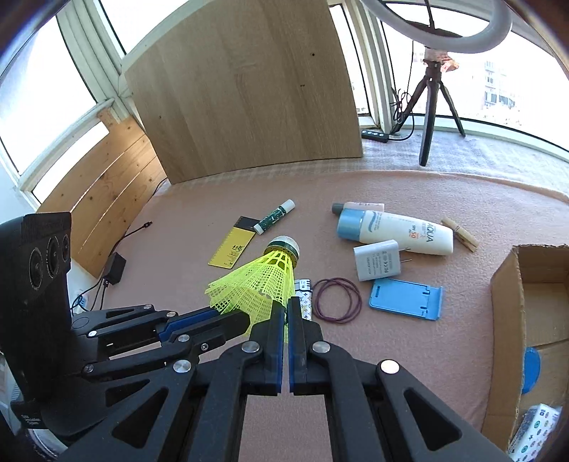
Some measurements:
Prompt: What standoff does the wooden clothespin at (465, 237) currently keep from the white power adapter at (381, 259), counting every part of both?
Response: 84 mm

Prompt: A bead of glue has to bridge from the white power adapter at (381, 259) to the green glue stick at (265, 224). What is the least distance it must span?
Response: 140 mm

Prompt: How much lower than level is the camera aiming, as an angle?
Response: 44 deg

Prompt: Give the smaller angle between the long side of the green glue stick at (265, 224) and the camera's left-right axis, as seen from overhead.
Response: 37 deg

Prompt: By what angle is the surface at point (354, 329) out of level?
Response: 0 deg

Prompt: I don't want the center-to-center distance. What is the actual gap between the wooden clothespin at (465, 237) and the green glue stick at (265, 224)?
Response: 214 mm

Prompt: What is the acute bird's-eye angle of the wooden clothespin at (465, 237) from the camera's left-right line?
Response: 58 deg

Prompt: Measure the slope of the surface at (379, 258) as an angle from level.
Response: 46 deg

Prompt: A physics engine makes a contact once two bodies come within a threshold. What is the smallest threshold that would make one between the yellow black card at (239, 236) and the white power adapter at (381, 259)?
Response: 166 mm

